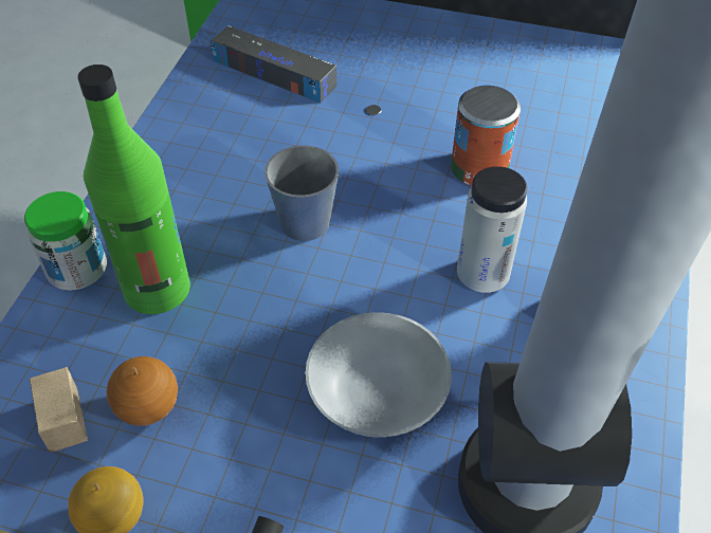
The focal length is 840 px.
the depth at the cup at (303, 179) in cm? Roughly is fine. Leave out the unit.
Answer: 102
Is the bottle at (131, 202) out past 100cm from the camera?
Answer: no
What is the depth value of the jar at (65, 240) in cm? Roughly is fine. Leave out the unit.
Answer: 90
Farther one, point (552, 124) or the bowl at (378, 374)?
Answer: point (552, 124)
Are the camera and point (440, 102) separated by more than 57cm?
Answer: yes
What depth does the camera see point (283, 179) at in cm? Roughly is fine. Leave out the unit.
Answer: 101
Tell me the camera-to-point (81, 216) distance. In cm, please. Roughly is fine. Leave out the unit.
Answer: 90
